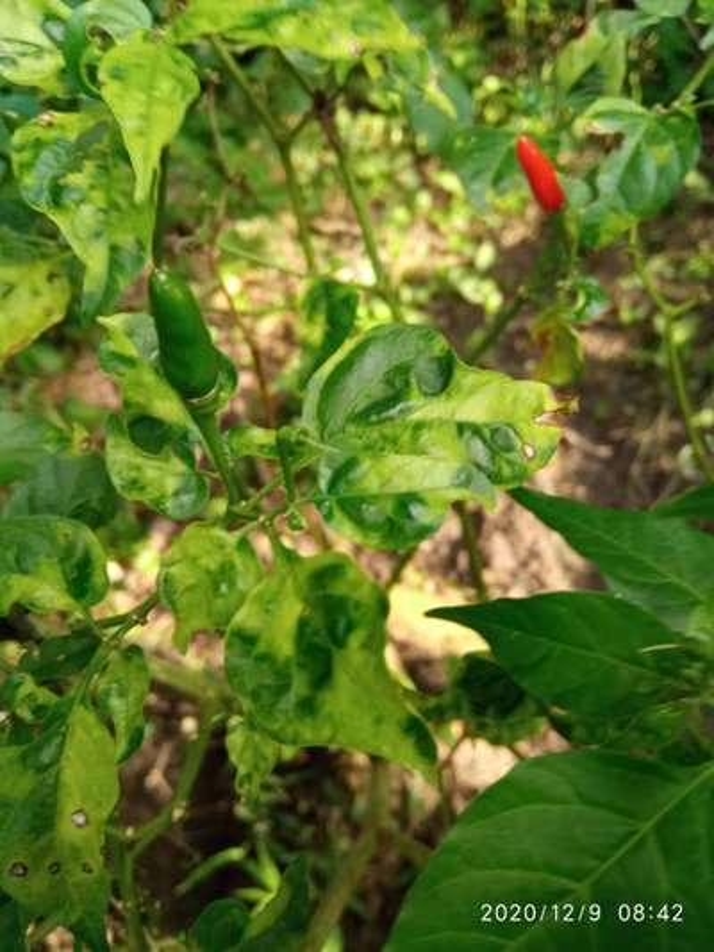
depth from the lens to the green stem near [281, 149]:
51 cm
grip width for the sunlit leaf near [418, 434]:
5 cm
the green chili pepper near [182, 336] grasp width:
1 cm
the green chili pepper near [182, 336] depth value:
31 cm
